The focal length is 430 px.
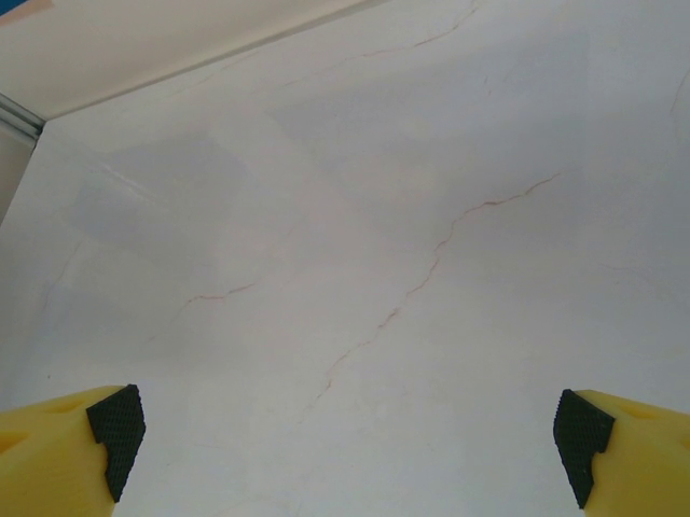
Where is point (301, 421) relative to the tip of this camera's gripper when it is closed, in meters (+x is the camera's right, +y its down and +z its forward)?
(-0.029, 0.075, 0.186)

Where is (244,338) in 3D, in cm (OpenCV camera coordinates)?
(-7.6, 6.2, 32.6)

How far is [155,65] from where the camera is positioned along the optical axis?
552 millimetres

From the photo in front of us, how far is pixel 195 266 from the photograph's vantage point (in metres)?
0.380

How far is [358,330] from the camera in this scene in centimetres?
28.6

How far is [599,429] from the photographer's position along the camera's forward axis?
7.9 centimetres

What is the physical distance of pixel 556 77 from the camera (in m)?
0.290

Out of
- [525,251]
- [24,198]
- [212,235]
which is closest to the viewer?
[525,251]

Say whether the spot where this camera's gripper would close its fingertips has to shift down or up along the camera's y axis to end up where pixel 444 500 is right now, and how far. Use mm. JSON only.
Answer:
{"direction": "down", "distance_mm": 97}

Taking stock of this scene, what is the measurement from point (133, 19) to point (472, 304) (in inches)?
19.80

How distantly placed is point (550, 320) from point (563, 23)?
221 mm

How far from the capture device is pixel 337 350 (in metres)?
0.287

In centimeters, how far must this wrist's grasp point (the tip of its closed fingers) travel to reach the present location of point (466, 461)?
16.9

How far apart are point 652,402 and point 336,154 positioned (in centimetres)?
26.8

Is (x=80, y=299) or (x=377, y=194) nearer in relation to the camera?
(x=377, y=194)

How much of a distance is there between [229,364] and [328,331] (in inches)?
3.43

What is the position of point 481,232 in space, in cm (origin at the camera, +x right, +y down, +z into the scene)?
(9.0, -1.7, 27.4)

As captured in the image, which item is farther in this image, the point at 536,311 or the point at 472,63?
the point at 472,63

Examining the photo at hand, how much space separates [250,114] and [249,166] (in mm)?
66

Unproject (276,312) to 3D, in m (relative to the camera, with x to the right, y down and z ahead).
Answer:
(-0.050, 0.041, 0.321)

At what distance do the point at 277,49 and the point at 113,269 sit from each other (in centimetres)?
28.8

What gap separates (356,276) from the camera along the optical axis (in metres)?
0.303

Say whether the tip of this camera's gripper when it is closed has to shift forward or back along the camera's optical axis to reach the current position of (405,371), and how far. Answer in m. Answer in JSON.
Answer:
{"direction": "forward", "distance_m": 0.168}

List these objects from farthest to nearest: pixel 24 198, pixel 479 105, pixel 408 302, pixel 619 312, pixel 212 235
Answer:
pixel 24 198 → pixel 212 235 → pixel 479 105 → pixel 408 302 → pixel 619 312

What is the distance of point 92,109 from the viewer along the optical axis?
59.7 cm

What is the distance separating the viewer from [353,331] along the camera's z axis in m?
0.288
